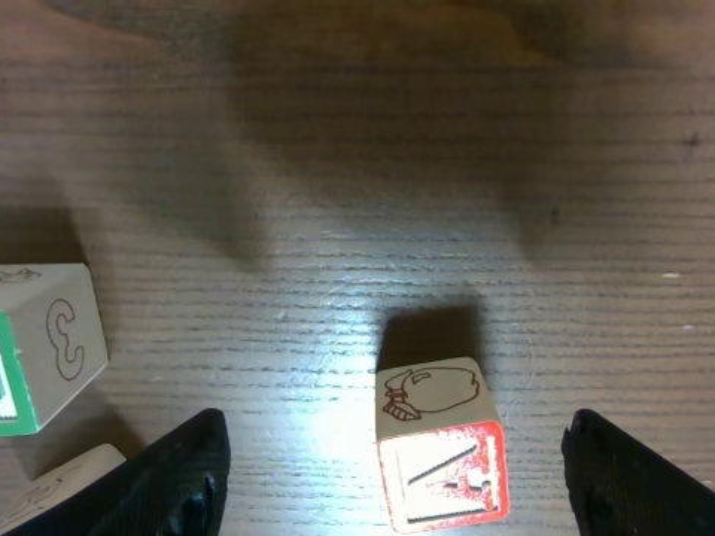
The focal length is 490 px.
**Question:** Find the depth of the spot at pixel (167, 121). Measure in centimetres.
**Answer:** 11.6 centimetres

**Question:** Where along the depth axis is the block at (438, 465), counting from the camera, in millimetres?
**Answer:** 107 millimetres

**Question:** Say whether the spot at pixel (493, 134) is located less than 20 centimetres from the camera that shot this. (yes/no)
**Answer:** yes

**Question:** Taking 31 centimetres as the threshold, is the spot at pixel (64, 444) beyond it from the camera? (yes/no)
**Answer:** no

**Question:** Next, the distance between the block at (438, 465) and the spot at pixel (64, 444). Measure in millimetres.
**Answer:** 110 millimetres

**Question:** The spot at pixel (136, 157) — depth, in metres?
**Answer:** 0.119 metres

